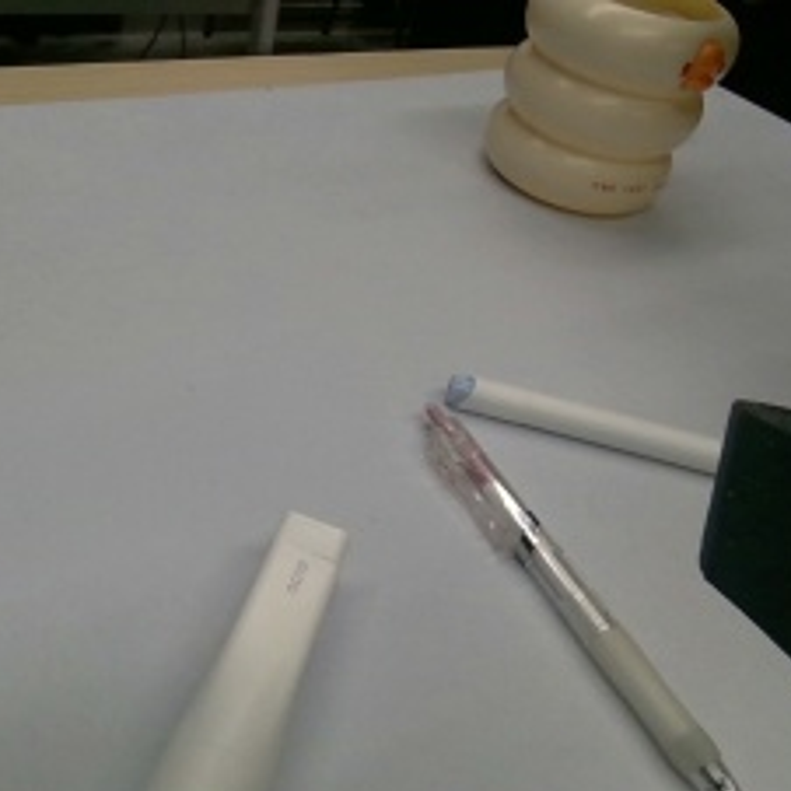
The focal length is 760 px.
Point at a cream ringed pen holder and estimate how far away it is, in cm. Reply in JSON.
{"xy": [617, 61], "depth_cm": 34.8}
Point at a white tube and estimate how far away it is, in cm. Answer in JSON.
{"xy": [218, 761], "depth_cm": 15.4}
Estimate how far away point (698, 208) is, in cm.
44.6
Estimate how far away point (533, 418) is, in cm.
27.3
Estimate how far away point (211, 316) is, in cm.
29.5
